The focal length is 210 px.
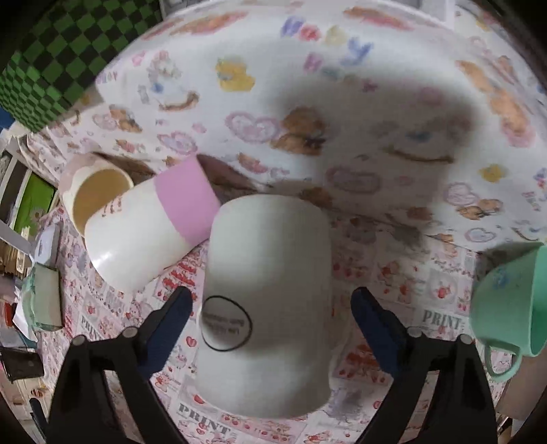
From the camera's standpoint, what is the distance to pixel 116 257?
11.5cm

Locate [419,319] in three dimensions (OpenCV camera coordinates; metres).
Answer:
(0.125, 0.076, 0.135)

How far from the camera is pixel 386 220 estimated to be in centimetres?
15.8

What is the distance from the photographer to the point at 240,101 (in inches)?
3.32

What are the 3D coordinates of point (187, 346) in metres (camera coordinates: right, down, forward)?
(-0.074, 0.101, 0.152)

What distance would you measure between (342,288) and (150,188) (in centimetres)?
16.0

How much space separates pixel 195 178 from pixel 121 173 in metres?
0.111

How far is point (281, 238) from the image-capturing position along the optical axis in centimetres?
9.6

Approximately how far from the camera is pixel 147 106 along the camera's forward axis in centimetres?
9.5

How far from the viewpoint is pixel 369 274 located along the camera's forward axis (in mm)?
154

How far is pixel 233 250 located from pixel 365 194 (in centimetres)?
9.7

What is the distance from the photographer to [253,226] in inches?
3.88

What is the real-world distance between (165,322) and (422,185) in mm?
154

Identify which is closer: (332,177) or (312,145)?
(312,145)

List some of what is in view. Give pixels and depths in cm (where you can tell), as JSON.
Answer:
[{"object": "mint green cup", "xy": [506, 301]}, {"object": "white cup", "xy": [270, 290], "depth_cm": 8.6}]

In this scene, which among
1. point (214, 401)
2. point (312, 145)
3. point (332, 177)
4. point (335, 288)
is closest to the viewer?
point (214, 401)

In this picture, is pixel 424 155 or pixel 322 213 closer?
pixel 424 155

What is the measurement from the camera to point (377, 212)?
15.2cm
